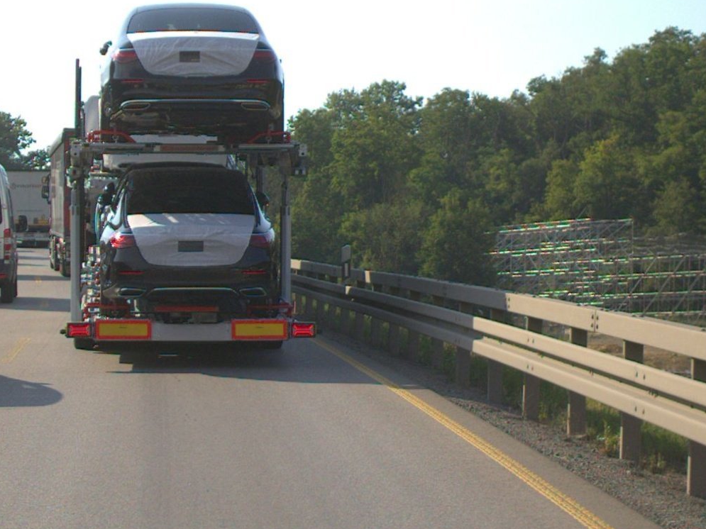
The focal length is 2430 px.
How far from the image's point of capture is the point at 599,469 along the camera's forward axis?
14.9 metres

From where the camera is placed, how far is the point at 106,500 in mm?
12822

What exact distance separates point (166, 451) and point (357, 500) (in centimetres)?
282

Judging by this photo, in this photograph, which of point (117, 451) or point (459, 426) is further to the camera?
point (459, 426)

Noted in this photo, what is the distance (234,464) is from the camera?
49.0 feet

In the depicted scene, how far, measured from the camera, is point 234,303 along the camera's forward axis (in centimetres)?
2556

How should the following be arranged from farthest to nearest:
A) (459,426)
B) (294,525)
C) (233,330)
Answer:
(233,330)
(459,426)
(294,525)

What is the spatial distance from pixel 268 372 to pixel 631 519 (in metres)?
11.5

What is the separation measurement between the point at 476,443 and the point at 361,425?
1.67 m

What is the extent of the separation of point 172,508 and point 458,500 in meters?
1.62

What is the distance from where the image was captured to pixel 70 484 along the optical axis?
13.6 metres

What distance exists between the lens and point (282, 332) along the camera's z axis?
24264 mm

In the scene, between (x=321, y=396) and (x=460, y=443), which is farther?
(x=321, y=396)

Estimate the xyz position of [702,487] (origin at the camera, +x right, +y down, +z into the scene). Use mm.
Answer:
(2065, 1313, 14564)

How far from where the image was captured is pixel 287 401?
19.9m

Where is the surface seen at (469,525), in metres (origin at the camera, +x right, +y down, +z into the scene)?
(0.57, 1.28, 12.01)

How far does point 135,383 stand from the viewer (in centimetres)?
2193

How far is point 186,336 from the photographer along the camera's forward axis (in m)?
24.1

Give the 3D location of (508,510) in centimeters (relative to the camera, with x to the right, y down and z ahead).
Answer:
(79, 125, 1254)

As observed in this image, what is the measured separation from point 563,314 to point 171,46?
6.66 m

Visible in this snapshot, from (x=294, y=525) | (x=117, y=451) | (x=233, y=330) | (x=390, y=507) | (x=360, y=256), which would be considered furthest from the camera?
(x=360, y=256)

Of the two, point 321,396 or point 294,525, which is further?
point 321,396

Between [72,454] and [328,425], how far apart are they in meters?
2.86
